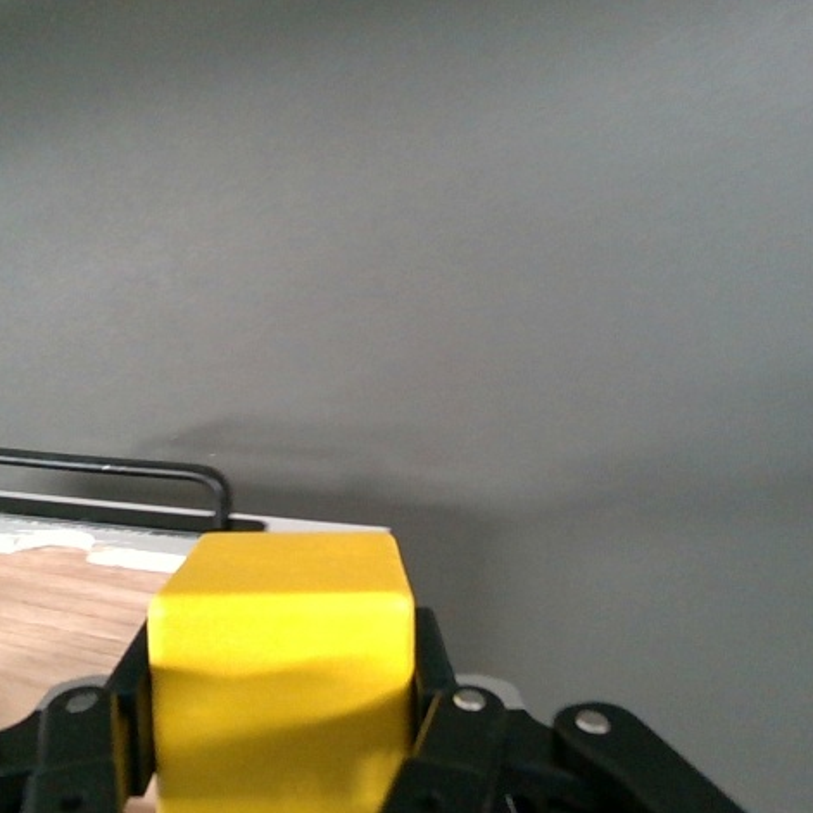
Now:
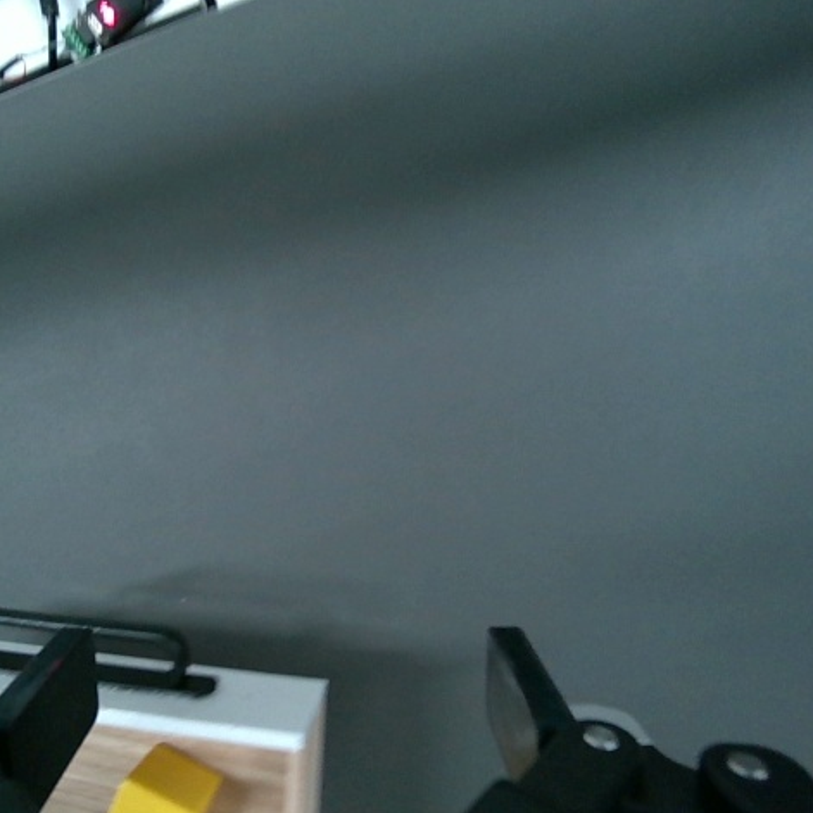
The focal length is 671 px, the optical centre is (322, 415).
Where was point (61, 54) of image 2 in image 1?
out of view
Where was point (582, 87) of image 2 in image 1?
out of view
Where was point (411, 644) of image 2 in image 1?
[473, 497]
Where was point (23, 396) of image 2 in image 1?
[20, 223]
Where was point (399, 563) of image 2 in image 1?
[461, 406]
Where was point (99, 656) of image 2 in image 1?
[127, 503]
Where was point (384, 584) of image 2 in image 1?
[443, 430]
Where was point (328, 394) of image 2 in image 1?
[381, 209]
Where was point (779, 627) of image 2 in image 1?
out of view
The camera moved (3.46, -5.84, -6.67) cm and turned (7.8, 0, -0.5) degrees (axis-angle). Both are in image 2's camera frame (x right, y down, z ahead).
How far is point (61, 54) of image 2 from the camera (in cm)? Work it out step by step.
Same point in image 1: out of view, so can't triangulate
Depth ≈ 54.9 cm
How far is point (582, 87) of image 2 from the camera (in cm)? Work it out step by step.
Same point in image 1: out of view, so can't triangulate
Depth ≈ 48.3 cm
